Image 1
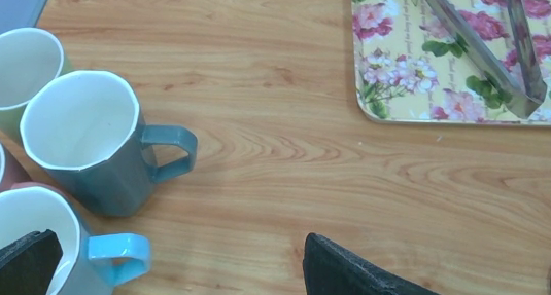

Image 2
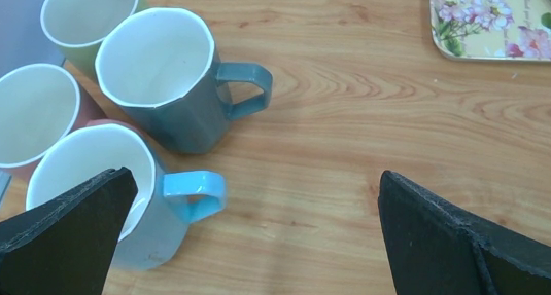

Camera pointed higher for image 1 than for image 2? Yes
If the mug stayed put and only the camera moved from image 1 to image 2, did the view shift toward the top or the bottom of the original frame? The bottom
